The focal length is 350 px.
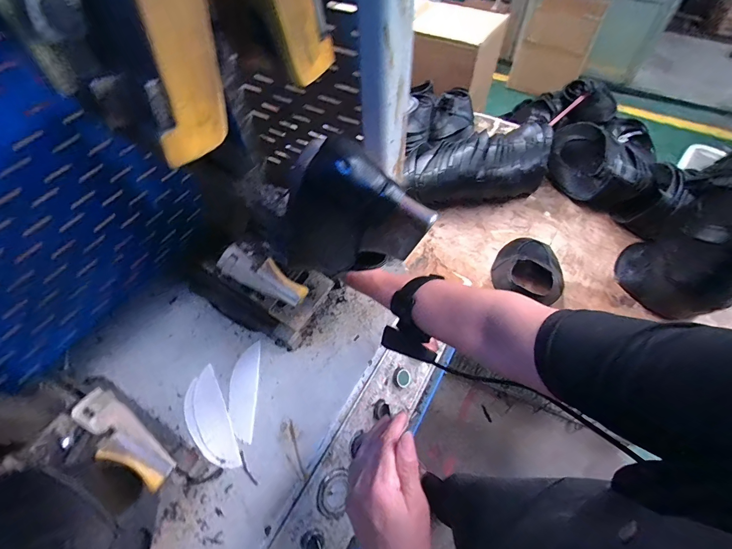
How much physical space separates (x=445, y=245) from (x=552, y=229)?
1.044 ft

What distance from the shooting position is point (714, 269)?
65.0cm

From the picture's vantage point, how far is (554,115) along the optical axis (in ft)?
5.161

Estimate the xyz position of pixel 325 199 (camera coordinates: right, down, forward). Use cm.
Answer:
(-3.9, -7.3, 34.2)

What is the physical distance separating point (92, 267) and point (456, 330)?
58.1 centimetres

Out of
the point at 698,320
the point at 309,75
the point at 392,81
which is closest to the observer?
the point at 309,75

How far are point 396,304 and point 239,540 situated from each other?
0.356 m

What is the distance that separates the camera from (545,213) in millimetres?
1042

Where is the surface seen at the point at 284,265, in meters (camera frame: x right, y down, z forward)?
(-0.107, -0.011, 0.464)

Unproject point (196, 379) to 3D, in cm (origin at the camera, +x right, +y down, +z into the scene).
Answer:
(-26.8, 16.6, 55.7)

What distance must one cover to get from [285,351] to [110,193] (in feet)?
1.211

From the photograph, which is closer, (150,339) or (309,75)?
(309,75)

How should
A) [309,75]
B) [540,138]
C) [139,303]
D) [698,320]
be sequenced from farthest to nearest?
[540,138], [698,320], [139,303], [309,75]

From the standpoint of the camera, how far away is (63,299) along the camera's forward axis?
0.553 m

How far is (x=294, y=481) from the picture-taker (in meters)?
0.478

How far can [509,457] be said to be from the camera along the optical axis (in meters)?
1.253

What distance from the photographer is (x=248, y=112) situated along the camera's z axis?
66.3cm

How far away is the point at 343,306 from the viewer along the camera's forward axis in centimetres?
62.5

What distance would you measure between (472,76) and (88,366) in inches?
62.34

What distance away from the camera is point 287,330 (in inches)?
22.65

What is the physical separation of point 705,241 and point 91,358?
1100mm

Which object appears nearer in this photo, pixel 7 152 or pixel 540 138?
pixel 7 152

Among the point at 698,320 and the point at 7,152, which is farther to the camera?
the point at 698,320
